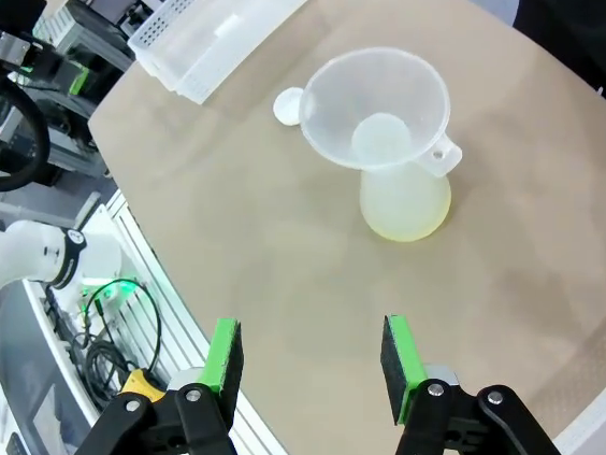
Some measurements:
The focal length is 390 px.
What's the front-to-back distance from the funnel @ [377, 108] to the point at [188, 42], relative to the camera? Answer in a sentence.

The depth of the point at [188, 42] minus the depth of the funnel @ [377, 108] comes out to 35.7 centimetres.

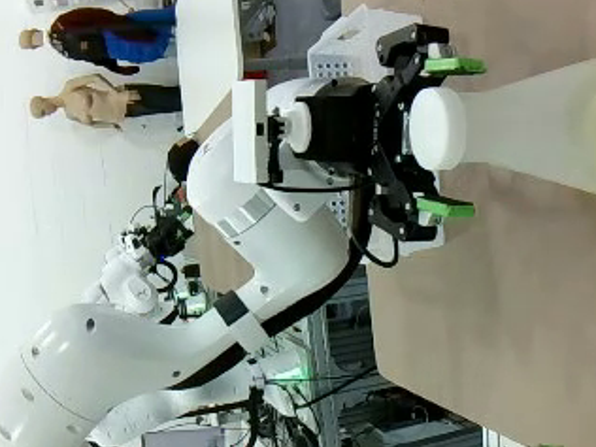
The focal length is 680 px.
What's the front-to-back distance from the point at [546, 110] to the point at [591, 295], relative to the camera? Answer in a sentence.

The depth of the point at [591, 295] minus the depth of the point at [546, 110] comes out to 11.5 centimetres.

